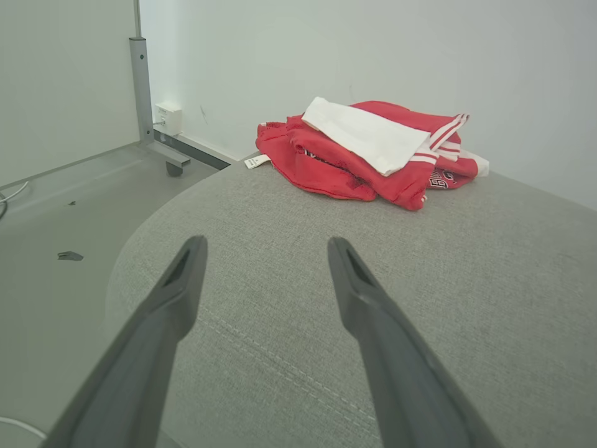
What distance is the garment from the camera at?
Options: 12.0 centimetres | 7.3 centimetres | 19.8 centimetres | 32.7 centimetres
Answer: 32.7 centimetres
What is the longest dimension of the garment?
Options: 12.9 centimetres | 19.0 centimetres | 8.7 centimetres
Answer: 12.9 centimetres
